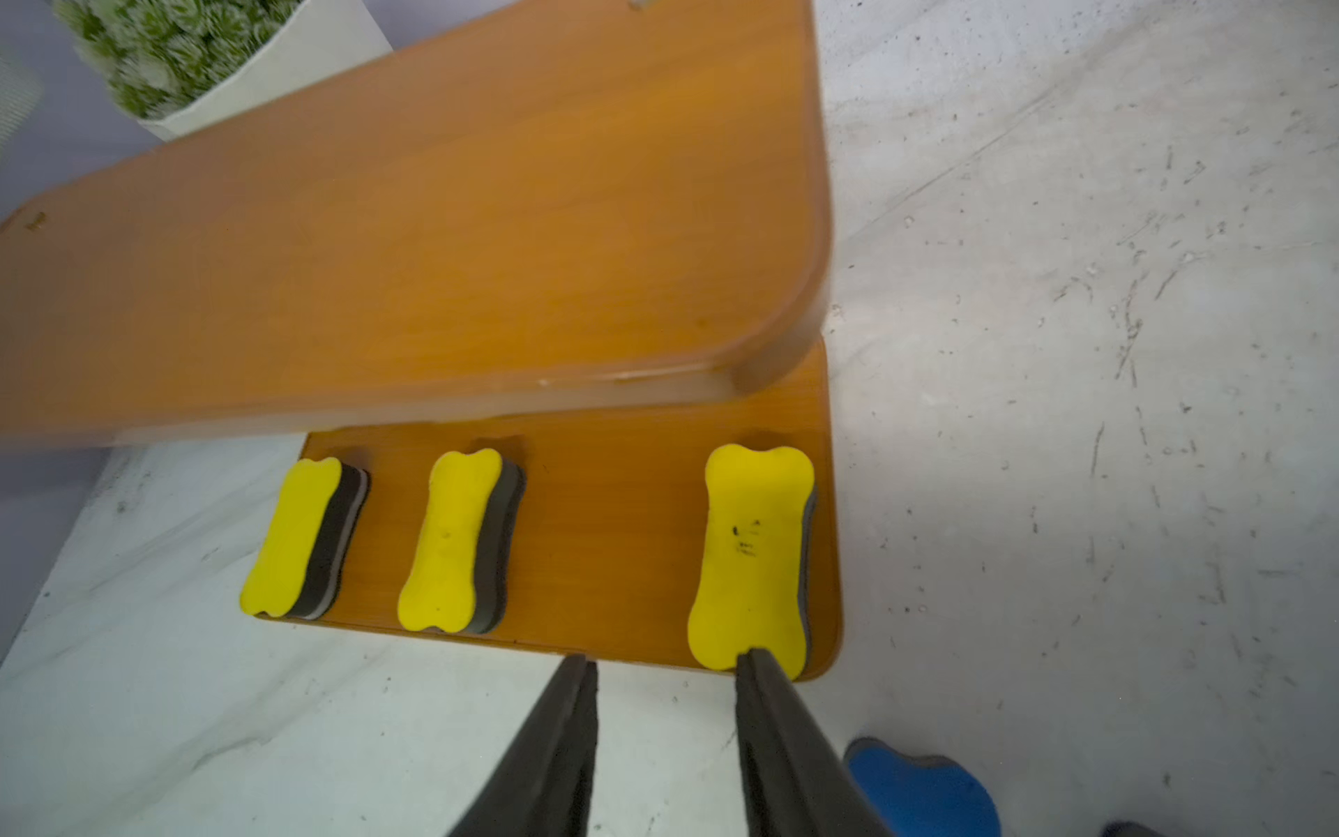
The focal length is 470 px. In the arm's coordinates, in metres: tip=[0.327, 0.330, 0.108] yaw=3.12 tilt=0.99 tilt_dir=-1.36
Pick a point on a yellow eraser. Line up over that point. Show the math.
Yellow eraser: at (750, 608)
Going straight down, the gripper lands at: (729, 677)
Offset right in the image: about 0.008 m
Offset up in the image: about 0.018 m
Image right, in the arm's axes = (cos(yaw), sin(yaw)) = (cos(3.12), sin(3.12)) = (-1.000, 0.022)
Image up, in the arm's axes = (-sin(yaw), cos(yaw)) = (-0.022, -1.000)
Move = offset right * image right + offset up * image up = 0.008 * (-1.000, 0.022) + 0.018 * (-0.022, -1.000) = (-0.008, -0.018) m
New position = tip + move = (0.327, 0.330) + (-0.008, -0.018) = (0.319, 0.312) m
Distance to move = sqrt((-0.008)^2 + (-0.018)^2) = 0.01970 m
Lined up already (within 0.02 m)? 0.01970 < 0.02, so yes
